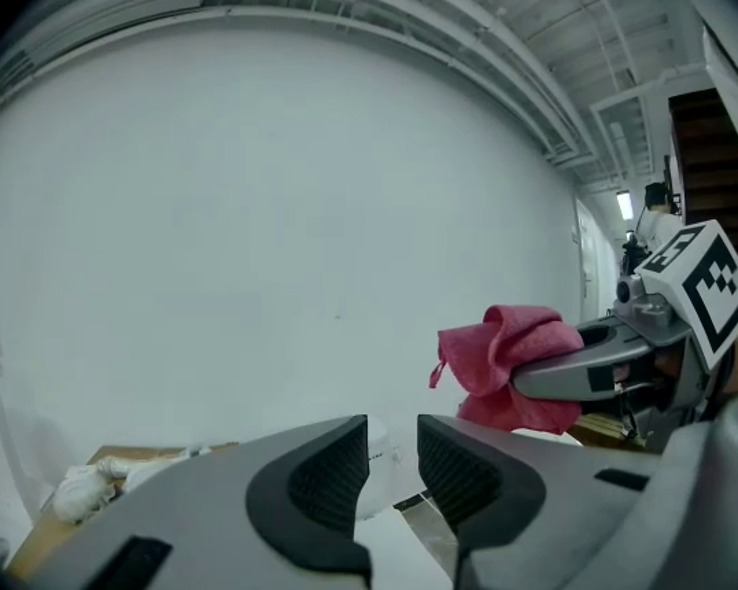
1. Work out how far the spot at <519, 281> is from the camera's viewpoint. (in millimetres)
1130 mm
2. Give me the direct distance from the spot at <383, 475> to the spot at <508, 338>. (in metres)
0.653 m
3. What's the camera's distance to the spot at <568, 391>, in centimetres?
9.4 cm
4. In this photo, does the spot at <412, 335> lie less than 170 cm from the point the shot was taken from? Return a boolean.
true
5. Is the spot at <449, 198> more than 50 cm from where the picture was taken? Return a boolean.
true
